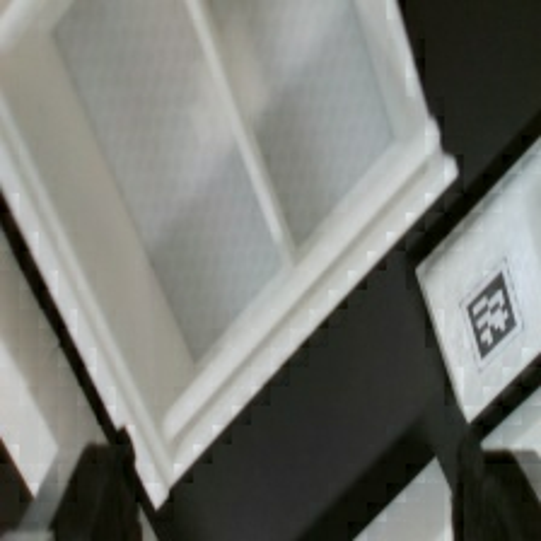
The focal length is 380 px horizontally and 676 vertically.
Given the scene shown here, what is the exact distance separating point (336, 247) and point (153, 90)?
0.329 feet

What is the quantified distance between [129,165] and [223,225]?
0.160 ft

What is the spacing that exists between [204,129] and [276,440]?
4.10 inches

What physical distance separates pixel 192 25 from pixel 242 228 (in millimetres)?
59

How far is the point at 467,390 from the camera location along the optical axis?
20.2 cm

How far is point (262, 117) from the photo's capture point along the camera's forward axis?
0.187 meters

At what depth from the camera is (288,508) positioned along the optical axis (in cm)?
22.4

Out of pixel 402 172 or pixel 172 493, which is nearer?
pixel 402 172

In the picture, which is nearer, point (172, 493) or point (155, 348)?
point (155, 348)

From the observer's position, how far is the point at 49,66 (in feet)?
0.553

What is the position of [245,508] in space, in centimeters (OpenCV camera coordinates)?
(-1.7, 7.9, 22.3)

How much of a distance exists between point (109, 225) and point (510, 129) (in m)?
0.197

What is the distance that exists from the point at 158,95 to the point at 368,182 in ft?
0.348

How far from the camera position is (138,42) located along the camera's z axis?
180 millimetres

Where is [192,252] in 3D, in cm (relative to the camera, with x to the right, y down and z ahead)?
(-4.2, -0.4, 19.7)

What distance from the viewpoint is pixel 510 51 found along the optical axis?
188 millimetres

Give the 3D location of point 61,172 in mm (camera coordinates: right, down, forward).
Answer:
(-83, -21, 150)

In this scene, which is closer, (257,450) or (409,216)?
(409,216)

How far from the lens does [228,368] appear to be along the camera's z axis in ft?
0.505

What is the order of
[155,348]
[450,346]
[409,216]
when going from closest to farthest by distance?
[409,216], [155,348], [450,346]

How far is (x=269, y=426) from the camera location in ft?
0.704

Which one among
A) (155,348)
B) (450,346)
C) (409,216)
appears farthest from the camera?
(450,346)

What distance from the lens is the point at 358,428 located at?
0.217 m
